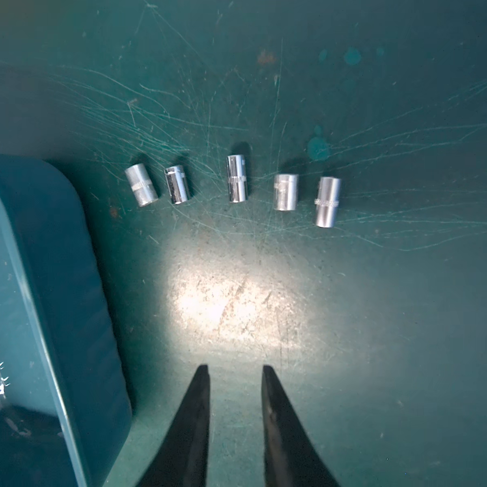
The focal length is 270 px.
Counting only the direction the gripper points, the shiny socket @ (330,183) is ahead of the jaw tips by 3 inches.
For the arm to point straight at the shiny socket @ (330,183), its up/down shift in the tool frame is 2 inches up.
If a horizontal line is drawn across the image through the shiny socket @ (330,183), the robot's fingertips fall below it.
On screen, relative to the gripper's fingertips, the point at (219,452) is lower.
